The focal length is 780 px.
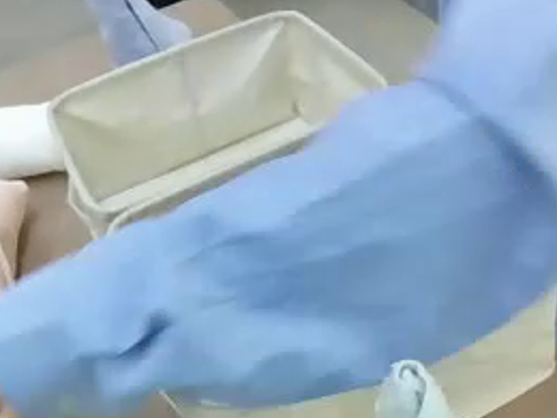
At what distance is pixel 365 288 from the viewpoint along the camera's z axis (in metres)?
0.371

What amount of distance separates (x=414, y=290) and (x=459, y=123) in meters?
0.083

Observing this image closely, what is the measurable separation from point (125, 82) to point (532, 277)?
51.0cm

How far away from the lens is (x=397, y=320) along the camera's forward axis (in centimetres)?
38.1

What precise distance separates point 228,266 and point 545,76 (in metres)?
0.174

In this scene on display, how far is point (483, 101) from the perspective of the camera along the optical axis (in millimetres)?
352

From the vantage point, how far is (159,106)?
80.3 centimetres

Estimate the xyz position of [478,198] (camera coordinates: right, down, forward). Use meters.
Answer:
(0.094, -0.006, 0.360)

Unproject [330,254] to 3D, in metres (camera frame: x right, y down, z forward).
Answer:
(0.024, 0.021, 0.361)

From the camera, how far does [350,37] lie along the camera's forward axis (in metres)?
2.754

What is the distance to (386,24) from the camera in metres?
2.790

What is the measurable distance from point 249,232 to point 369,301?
68 mm

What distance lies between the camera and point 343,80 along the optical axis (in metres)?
0.753

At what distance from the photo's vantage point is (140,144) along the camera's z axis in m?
0.817

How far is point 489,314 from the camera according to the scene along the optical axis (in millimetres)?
392

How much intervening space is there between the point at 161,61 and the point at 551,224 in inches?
19.96

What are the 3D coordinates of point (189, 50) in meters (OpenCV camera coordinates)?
(-0.088, -0.163, 0.783)

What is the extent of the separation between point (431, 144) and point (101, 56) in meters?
0.825
